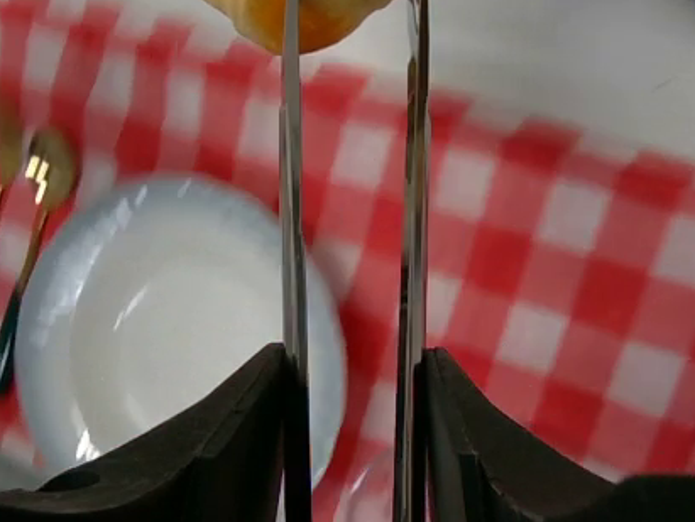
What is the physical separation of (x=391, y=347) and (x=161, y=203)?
0.148m

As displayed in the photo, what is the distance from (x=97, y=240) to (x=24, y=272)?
9.5cm

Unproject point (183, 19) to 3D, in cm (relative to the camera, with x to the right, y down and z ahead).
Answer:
(-9.7, -14.4, 40.2)

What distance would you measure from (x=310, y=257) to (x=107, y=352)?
14.4cm

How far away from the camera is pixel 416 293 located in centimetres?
34.8

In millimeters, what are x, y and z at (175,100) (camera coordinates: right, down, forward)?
(-99, -93, 391)

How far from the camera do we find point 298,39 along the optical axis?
204mm

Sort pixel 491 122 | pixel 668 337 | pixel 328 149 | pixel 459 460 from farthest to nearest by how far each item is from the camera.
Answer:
pixel 328 149
pixel 491 122
pixel 668 337
pixel 459 460

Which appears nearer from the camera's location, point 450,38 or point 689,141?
point 689,141

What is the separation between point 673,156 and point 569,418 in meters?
0.138

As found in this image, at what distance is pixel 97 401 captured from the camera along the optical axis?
0.404m

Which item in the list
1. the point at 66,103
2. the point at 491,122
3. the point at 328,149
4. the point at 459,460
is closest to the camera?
the point at 459,460

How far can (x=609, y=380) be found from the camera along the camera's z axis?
1.037 ft

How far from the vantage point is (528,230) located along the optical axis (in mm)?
327

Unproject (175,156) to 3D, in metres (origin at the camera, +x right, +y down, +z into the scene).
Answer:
(-0.101, -0.061, 0.396)

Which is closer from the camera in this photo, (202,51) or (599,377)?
(599,377)

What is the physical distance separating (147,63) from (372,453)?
0.260 meters

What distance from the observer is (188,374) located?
0.395m

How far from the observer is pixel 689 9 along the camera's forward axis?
1.009ft

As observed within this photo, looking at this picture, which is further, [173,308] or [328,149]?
[173,308]

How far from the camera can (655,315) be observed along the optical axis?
1.004ft

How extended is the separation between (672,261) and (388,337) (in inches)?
5.76

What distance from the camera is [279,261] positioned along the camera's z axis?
353 millimetres
